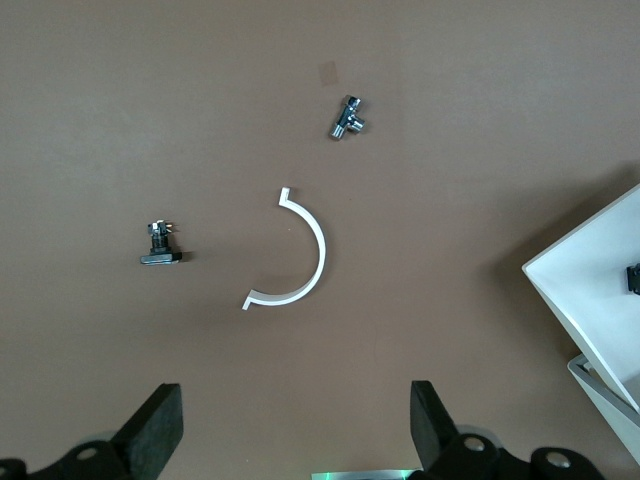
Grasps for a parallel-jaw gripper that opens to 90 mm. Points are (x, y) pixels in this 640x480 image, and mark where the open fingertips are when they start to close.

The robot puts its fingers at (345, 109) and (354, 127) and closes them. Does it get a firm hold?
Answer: No

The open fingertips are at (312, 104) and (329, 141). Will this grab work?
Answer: No

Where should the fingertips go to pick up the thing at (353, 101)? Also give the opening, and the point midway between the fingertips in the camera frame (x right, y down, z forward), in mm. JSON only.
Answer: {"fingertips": [[333, 111], [368, 131]], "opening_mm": 56, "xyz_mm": [38, -170, 537]}

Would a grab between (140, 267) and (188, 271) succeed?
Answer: No

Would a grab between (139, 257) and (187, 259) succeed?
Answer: Yes

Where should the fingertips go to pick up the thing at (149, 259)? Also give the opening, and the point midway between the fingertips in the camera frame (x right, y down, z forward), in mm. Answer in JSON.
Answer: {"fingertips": [[137, 262], [181, 242]], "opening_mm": 79, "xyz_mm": [-248, 12, 587]}

